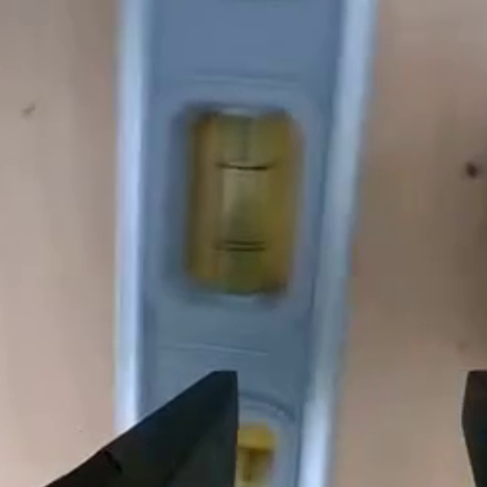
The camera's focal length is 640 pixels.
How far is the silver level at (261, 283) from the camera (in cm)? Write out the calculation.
Real span ≈ 4.1 cm
Edges: (118, 278), (344, 286)
Span in pixels = √((344 - 118)² + (286 - 278)²) = 226 px
Depth = focal length · real span / span in pixels = 640 · 4.1 / 226 = 11.6 cm
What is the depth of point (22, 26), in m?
0.12
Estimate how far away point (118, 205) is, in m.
0.12
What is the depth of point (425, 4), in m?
0.11
